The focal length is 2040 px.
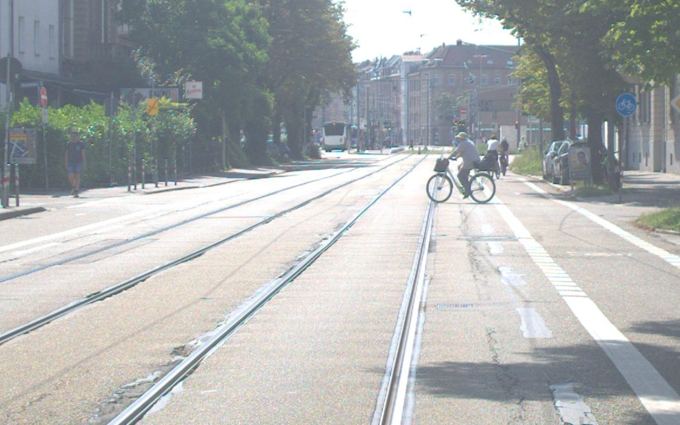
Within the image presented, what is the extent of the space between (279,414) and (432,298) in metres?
9.19

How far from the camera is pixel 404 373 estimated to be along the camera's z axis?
13469 millimetres

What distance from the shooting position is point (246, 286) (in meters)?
21.3

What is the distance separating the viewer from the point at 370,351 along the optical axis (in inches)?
581

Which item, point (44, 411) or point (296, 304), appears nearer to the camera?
point (44, 411)

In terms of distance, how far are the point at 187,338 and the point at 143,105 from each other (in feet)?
199

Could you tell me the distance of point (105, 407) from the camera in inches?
458

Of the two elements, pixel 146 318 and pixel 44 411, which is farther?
pixel 146 318

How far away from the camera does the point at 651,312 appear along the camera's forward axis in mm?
18455

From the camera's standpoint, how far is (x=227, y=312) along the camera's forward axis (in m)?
18.2

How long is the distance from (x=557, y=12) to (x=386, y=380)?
50022mm

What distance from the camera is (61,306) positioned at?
18.6 m

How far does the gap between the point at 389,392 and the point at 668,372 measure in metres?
2.14

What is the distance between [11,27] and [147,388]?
66146 millimetres

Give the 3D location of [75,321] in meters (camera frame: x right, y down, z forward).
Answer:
(-2.24, 0.91, 17.34)

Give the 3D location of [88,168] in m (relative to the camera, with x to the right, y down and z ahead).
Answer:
(-7.41, -1.29, 60.46)

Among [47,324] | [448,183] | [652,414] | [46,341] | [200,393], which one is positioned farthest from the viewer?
[448,183]

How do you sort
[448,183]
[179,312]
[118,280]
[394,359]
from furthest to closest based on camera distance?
[448,183]
[118,280]
[179,312]
[394,359]

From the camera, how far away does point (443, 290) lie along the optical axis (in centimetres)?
2083

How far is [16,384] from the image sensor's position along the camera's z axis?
41.6 feet

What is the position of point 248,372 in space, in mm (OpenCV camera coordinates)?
(-595, 1031, 13324)

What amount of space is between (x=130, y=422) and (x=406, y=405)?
1.66 m

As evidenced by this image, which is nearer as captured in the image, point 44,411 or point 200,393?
point 44,411
